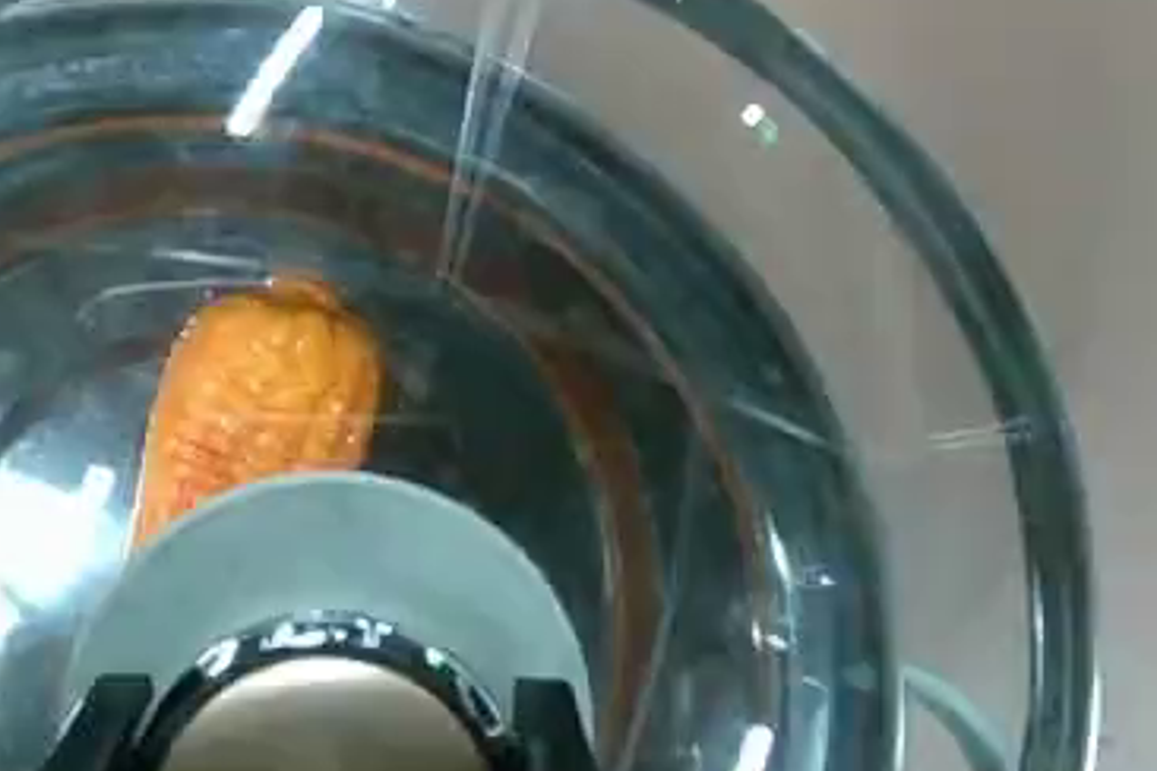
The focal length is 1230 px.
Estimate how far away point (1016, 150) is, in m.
0.36
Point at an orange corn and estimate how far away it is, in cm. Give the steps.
Location: (267, 390)
Opposite edges: (145, 433), (380, 349)
Size in the image = sqrt((380 - 145)**2 + (433 - 349)**2) = 250 px
Physical size ~ 4.8 cm
Depth = focal length * physical size / size in the image = 1230 * 4.8 / 250 = 23.6 cm
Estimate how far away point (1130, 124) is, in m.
0.36
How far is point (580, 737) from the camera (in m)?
0.13
